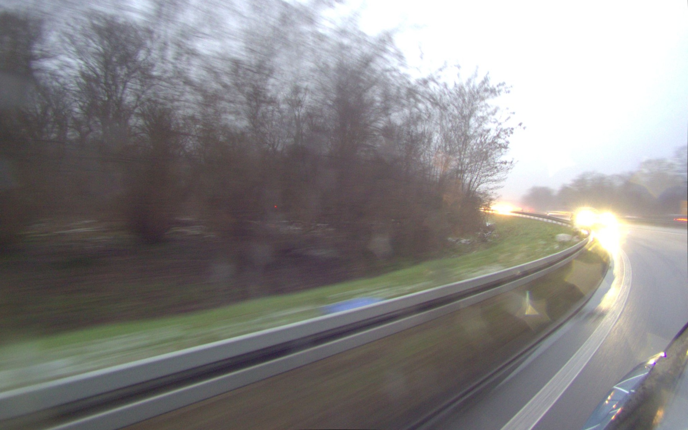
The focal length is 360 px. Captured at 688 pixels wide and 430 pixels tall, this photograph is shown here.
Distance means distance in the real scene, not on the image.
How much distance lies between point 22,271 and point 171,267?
10.5ft

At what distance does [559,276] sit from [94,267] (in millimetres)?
10528

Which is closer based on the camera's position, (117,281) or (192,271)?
(117,281)

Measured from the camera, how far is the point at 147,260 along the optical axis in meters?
10.1

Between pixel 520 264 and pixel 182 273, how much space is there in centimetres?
799

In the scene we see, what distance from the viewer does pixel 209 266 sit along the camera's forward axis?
9913 millimetres

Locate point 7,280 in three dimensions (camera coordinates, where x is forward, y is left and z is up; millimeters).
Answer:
(7693, 7172, -1447)

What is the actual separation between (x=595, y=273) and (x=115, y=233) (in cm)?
1735

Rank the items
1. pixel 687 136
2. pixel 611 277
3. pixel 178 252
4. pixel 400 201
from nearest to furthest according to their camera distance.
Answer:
pixel 611 277
pixel 178 252
pixel 400 201
pixel 687 136

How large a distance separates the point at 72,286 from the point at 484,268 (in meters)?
8.57

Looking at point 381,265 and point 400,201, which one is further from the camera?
point 400,201

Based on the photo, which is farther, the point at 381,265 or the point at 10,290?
the point at 381,265

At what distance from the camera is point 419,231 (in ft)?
50.1

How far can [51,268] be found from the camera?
8.48 metres

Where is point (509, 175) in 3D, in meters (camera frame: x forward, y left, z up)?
(34.41, -16.45, 3.26)

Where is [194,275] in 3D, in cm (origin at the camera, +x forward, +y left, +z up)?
(910, 372, -158)

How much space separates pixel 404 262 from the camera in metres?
13.7

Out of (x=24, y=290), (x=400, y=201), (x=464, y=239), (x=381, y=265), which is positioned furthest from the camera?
(x=464, y=239)

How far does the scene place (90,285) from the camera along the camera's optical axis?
7986mm

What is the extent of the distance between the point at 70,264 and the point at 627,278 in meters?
13.1

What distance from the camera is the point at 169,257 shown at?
419 inches

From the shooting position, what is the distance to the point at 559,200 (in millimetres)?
9735

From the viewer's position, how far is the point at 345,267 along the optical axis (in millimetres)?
12256
